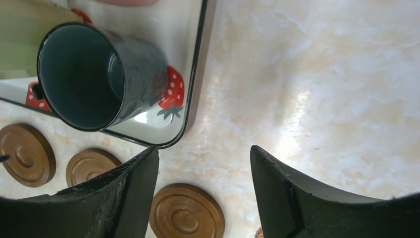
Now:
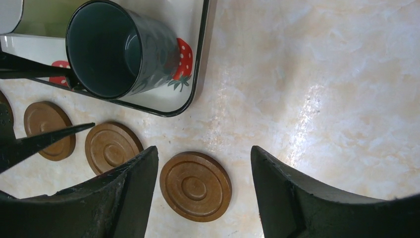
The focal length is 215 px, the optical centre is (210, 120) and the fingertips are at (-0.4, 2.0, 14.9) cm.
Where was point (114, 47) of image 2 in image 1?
[93, 75]
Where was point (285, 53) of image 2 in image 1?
[283, 88]
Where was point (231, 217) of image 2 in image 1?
out of view
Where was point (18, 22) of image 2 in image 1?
out of view
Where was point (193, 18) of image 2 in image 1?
[185, 45]
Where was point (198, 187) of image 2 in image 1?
[189, 220]
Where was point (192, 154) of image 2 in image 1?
[183, 187]
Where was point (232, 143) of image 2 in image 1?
[225, 176]
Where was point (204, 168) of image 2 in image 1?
[195, 201]
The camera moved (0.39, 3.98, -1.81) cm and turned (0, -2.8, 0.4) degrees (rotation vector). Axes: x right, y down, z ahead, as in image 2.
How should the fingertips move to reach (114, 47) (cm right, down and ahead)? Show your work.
Match in image 1: (93, 75)
Lens distortion: small
Corrected for the turn = (93, 75) rotated by (0, 2.8, -0.4) degrees = (106, 77)
Disparity in y = 77 - 47 = 30 px
Pixels from centre = 77 - 120 = -43 px
Depth = (focal length * move down - pixels from centre * move ahead) / disparity = (215 * 3.98 - (-43) * (-1.81)) / 30 = (855.7 - 77.83) / 30 = 777.87 / 30 = 25.9 cm
Right of the camera: about -11.7 cm
Down from the camera: about -8.9 cm
From the fingertips = (right, down, depth) - fingertips = (-11.7, -8.9, 25.9) - (-0.4, 2.0, 14.9) = (-11.3, -10.9, 11.0) cm
Between the fingers? no
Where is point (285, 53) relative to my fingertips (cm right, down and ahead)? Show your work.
Match in image 1: (283, 88)
Lens distortion: small
Corrected for the turn = (283, 88) rotated by (0, 2.8, -0.4) degrees = (295, 87)
Disparity in y = 87 - 53 = 34 px
Pixels from centre = 87 - 120 = -33 px
Depth = (focal length * move down - pixels from centre * move ahead) / disparity = (215 * 3.98 - (-33) * (-1.81)) / 34 = (855.7 - 59.73) / 34 = 795.97 / 34 = 23.4 cm
Right of the camera = (x - centre x) * depth / focal length = (285 - 210) * 23.4 / 215 = 8.2 cm
Down from the camera = (y - centre y) * depth / focal length = (53 - 120) * 23.4 / 215 = -7.3 cm
From the fingertips = (right, down, depth) - fingertips = (8.2, -7.3, 23.4) - (-0.4, 2.0, 14.9) = (8.6, -9.3, 8.5) cm
Between the fingers? no
